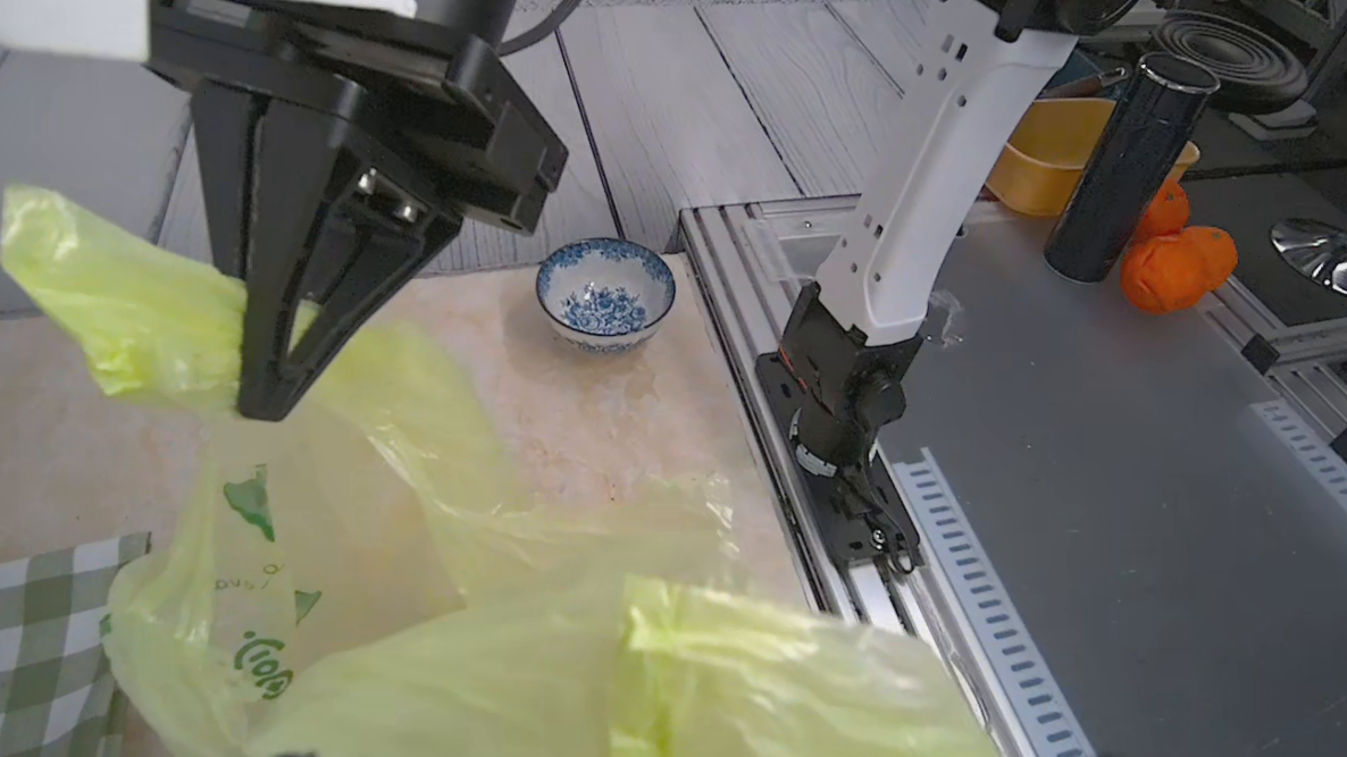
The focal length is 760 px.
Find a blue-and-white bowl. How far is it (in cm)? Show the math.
Position in the image: (607, 289)
Edge pixels: (536, 295), (675, 295)
Span in the image = 675 - 536 = 139 px
Physical span ≈ 11.9 cm
Distance = focal length · physical span / span in the image = 760 · 11.9 / 139 = 65.1 cm
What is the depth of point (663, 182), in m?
0.789
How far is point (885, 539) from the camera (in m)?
0.555
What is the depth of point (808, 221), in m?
0.797
